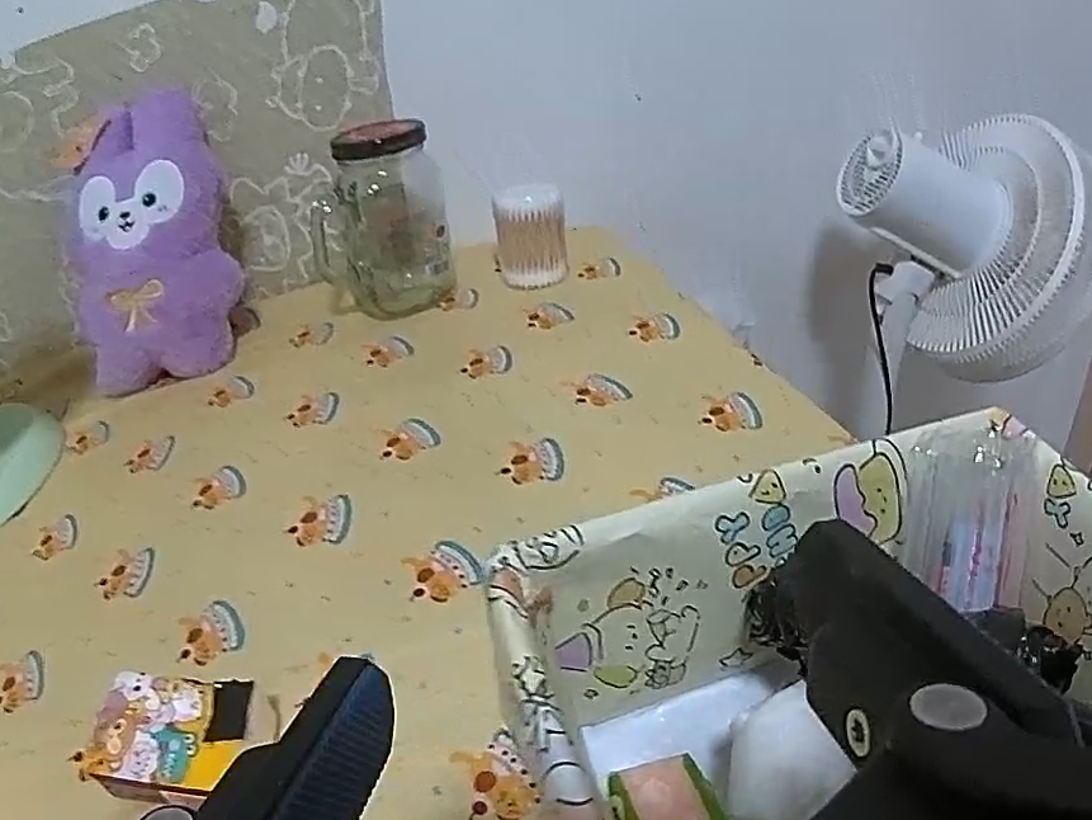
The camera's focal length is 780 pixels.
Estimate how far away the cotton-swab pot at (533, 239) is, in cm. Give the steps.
Physical size ≈ 8.3 cm
Edge pixels: (527, 184), (534, 288)
Apparent size = sqrt((534 - 527)^2 + (288 - 184)^2) = 104 px
Depth = focal length * physical size / apparent size = 780 * 8.3 / 104 = 62.3 cm
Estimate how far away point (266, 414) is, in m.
0.466
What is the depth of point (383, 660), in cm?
30.9
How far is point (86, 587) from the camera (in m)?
0.337
